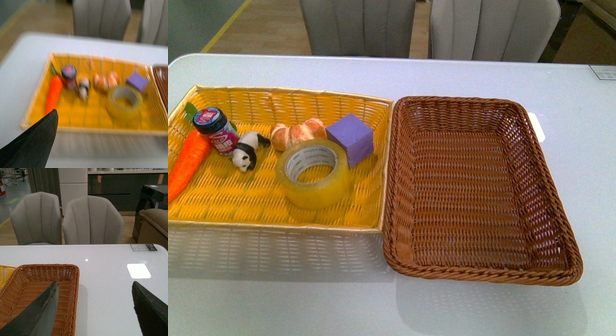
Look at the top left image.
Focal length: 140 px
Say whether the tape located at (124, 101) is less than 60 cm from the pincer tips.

yep

